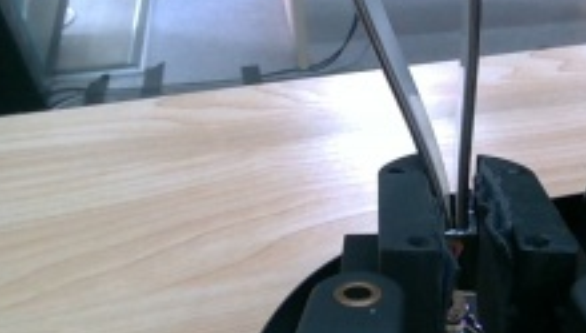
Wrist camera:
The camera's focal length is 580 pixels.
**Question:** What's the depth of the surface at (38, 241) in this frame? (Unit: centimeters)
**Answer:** around 27.6 centimeters

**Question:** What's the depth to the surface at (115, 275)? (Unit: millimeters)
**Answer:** around 256 millimeters

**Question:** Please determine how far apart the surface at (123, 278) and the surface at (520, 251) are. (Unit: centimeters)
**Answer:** around 20.9 centimeters

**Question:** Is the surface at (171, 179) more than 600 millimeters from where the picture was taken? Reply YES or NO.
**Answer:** NO

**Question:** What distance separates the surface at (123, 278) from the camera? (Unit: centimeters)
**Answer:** around 25.5 centimeters

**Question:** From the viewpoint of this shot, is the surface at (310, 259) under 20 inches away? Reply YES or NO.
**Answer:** YES

